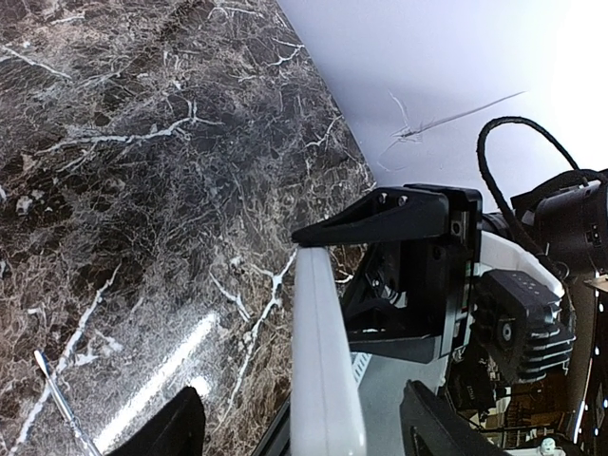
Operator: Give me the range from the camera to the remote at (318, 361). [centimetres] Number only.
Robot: 8.2
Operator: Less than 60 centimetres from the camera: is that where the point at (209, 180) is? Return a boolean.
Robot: true
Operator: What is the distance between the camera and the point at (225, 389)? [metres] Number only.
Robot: 0.300
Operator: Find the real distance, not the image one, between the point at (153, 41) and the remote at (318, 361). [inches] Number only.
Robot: 15.6
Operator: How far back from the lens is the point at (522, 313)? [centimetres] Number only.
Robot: 9.9
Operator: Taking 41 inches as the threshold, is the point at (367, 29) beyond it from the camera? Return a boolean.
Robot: false
